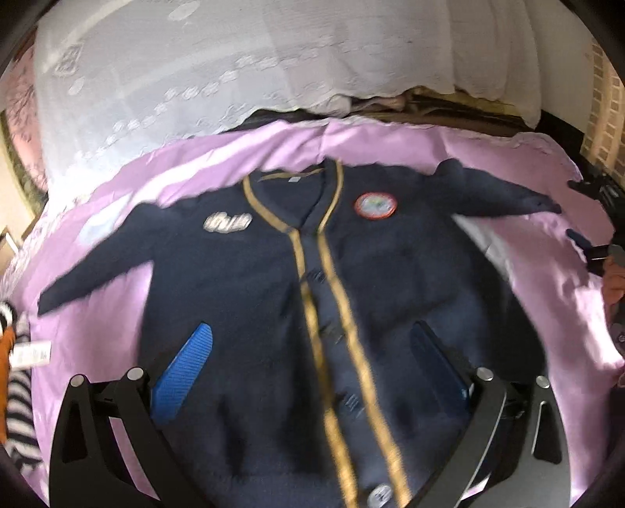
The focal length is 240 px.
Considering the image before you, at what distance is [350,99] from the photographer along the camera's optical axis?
1.798 ft

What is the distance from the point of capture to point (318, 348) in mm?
162

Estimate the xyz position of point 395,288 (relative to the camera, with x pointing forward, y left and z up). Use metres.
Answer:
(0.192, -0.072, -0.026)

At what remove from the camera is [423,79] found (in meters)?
0.45

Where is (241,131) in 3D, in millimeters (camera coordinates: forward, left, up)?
(517, 167, 307)

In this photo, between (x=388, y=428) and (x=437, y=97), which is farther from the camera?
(x=437, y=97)

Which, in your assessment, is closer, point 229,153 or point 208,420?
point 208,420

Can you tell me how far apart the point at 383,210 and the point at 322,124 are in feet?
1.13

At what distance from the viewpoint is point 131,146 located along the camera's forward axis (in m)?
0.55

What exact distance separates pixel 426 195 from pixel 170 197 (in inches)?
15.31

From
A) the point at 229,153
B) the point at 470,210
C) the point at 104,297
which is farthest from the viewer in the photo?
the point at 229,153

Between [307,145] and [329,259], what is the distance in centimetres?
29.3

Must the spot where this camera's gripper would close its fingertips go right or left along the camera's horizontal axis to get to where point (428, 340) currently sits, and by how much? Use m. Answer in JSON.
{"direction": "right", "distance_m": 0.050}

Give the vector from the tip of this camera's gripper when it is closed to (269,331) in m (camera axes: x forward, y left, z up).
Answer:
(0.047, 0.031, -0.023)

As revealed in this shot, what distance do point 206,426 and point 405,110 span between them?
2.571 feet

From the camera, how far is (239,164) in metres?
0.41

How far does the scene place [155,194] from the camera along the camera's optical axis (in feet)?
1.13

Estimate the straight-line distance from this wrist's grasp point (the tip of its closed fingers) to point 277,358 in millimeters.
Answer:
55

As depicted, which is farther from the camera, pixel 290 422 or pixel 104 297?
pixel 104 297

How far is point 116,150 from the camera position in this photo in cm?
54.1

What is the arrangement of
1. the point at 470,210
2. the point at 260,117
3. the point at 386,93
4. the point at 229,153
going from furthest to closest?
the point at 260,117 → the point at 386,93 → the point at 229,153 → the point at 470,210

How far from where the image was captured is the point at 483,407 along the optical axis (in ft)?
0.15

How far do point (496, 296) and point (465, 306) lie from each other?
0.127ft

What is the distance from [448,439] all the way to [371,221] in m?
0.22

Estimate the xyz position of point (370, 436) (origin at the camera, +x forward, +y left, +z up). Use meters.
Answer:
(0.111, -0.036, -0.107)

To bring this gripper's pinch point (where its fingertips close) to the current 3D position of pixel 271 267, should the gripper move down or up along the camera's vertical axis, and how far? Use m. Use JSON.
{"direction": "up", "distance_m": 0.025}

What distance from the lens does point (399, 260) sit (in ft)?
0.70
